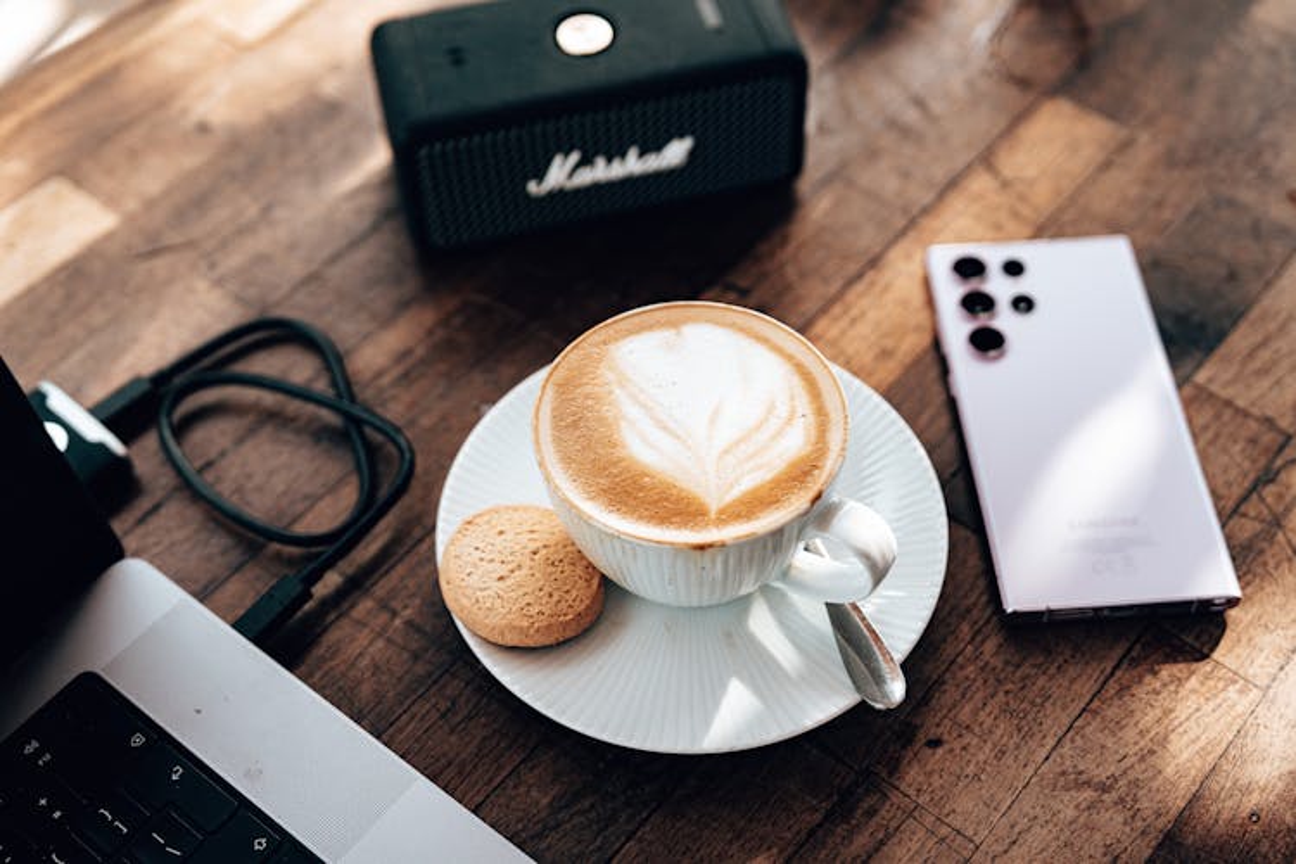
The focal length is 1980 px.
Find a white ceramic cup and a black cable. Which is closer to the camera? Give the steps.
White ceramic cup: pixel (743, 553), depth: about 56.4 cm
Black cable: pixel (341, 401), depth: about 66.2 cm
Compare the depths: 56.4 < 66.2
Closer: white ceramic cup
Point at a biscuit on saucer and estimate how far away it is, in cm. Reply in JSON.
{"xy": [519, 578], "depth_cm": 59.1}
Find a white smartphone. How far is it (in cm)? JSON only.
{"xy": [1075, 431], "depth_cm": 64.5}
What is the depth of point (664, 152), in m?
0.699
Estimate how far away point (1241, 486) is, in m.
0.646
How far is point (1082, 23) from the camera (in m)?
0.782
